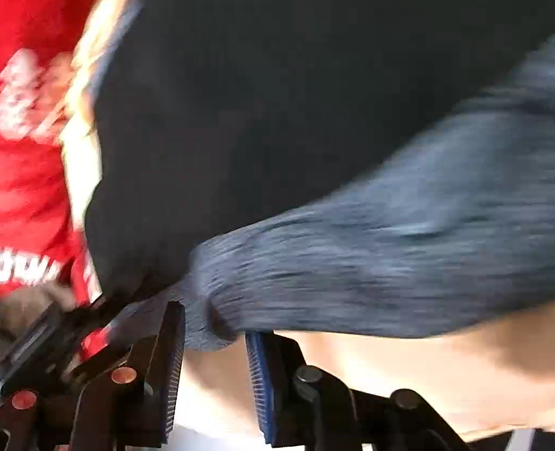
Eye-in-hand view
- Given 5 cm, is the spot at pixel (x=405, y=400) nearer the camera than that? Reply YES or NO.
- NO
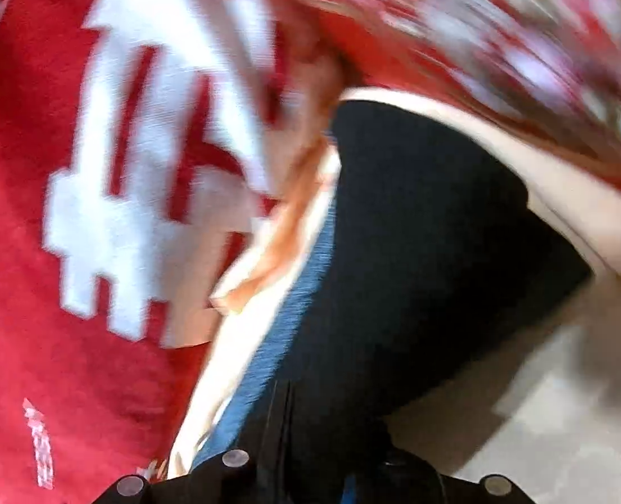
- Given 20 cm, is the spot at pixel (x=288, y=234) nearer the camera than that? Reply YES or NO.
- NO
